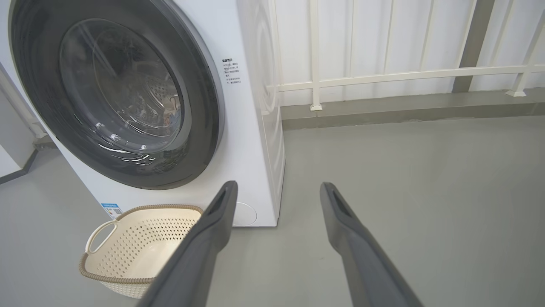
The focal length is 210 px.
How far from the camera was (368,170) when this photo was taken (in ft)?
2.671

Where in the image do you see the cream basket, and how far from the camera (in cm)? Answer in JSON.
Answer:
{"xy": [140, 247], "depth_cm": 62.6}

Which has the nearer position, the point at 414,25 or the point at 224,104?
the point at 224,104

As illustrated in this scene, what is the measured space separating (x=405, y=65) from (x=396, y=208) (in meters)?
0.868

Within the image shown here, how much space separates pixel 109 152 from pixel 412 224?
82.7cm

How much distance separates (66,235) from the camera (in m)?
0.739

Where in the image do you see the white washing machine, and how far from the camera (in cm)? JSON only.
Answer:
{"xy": [250, 128], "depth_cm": 46.0}

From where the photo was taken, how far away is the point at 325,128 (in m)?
1.187

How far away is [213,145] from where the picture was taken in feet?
1.463

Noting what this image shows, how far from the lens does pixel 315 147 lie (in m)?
1.021

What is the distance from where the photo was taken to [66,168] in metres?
1.236

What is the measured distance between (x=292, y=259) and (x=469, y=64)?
1.321 metres

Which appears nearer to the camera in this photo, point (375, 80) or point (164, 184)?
point (164, 184)

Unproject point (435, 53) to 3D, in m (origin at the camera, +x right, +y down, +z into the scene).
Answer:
(0.841, -0.514, 1.068)

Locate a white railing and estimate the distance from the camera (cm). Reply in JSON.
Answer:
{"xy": [382, 76], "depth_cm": 112.6}

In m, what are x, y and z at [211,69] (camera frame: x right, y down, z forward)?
(-0.112, -0.151, 0.384)

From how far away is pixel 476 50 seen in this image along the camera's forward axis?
102.1cm

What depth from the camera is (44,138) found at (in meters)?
1.558

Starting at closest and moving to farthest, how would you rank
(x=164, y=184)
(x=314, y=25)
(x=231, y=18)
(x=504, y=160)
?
(x=231, y=18), (x=164, y=184), (x=504, y=160), (x=314, y=25)

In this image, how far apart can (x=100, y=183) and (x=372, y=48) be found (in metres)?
1.304
